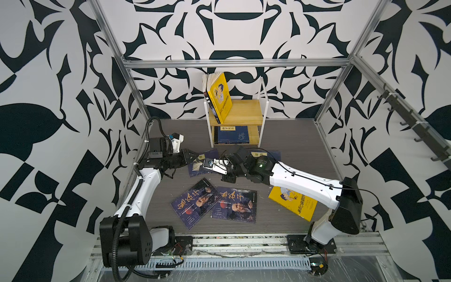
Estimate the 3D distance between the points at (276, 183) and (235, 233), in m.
0.411
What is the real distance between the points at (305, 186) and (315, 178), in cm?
3.5
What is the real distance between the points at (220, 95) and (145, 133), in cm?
66.8
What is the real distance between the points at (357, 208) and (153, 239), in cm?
58.3
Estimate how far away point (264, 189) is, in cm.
90.7
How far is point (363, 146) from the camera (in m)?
0.882
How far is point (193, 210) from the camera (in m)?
0.835
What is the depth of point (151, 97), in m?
1.152
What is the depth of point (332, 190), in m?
0.451
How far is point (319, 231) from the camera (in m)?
0.596
